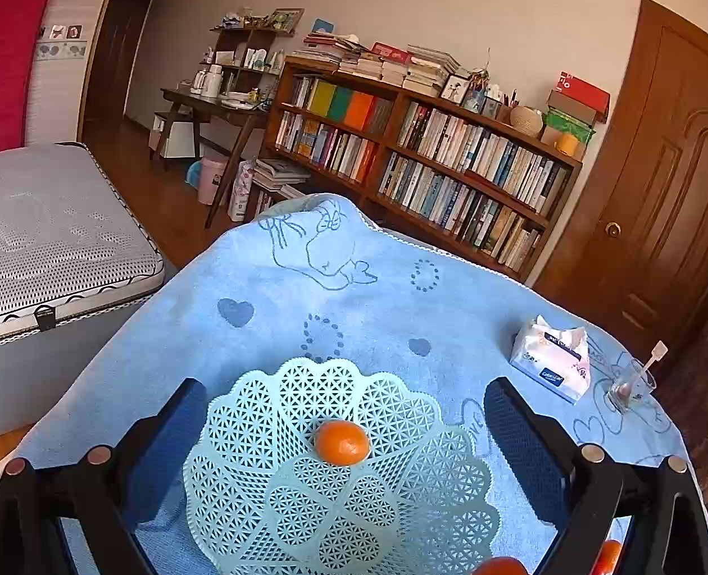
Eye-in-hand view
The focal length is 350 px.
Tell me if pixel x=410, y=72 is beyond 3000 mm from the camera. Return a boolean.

False

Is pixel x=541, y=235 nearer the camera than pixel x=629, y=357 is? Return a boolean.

False

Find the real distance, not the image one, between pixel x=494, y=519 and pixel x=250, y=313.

Somewhere around 264 mm.

